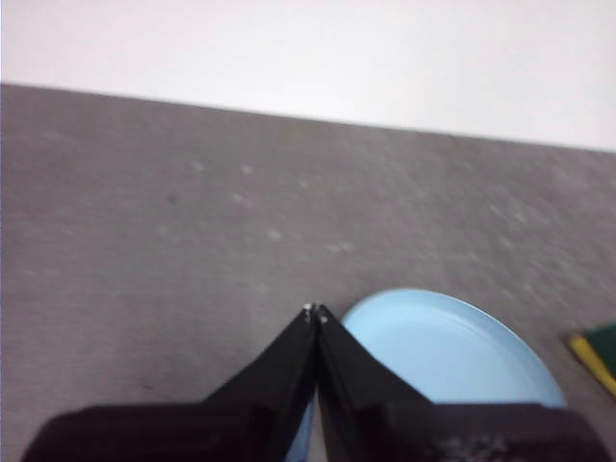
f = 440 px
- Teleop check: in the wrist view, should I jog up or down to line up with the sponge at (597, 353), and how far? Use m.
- Down: 0.200 meters
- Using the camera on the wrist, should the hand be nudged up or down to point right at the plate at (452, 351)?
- Down
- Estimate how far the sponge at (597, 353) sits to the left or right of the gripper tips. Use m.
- Right: 0.286 meters
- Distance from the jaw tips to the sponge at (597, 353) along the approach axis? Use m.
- 0.259 meters
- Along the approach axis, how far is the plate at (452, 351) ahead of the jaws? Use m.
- 0.240 meters
